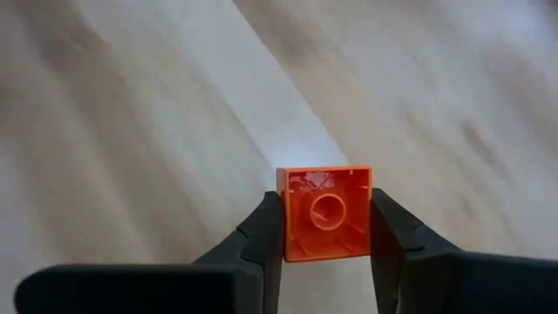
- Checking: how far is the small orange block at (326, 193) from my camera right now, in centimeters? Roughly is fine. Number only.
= 10
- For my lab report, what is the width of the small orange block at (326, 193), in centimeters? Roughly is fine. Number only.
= 3
